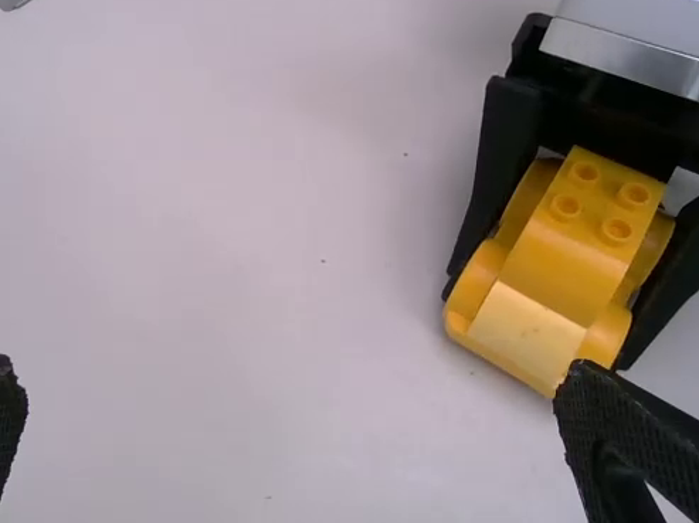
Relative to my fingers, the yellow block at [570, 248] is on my right.
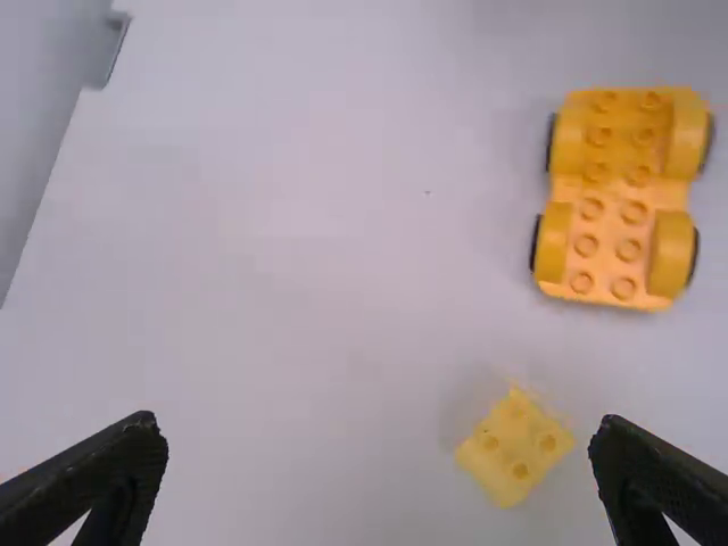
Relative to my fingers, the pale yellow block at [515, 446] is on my right.
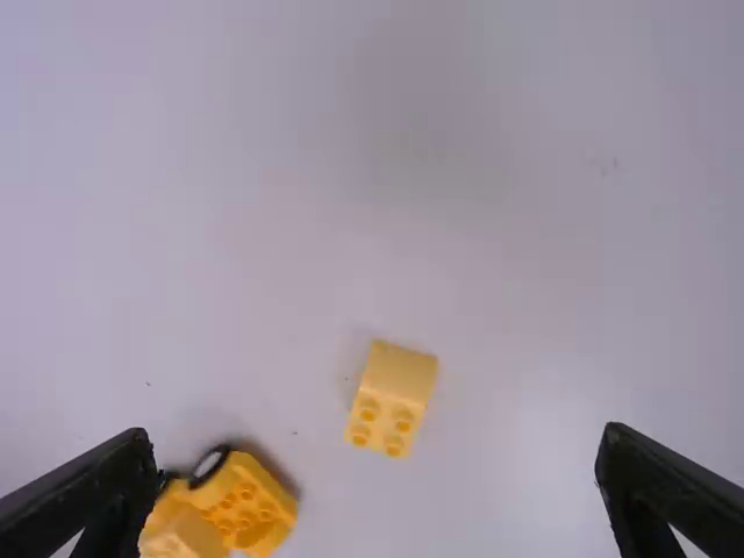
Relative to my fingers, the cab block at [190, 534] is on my left.
